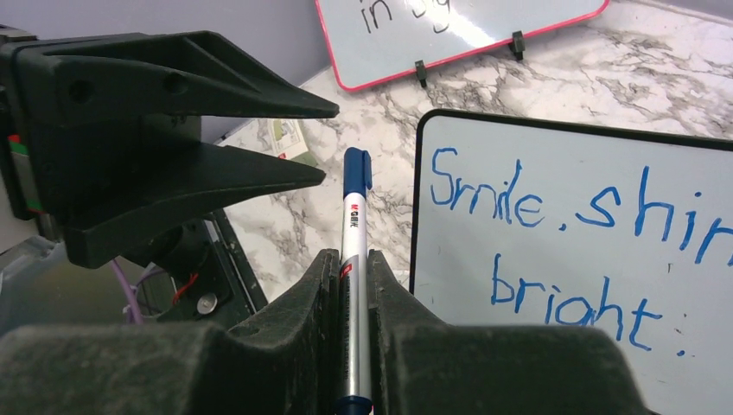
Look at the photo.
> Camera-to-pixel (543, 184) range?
Around 269 mm
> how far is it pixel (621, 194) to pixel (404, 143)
Around 345 mm
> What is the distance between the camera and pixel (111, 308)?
Around 552 mm
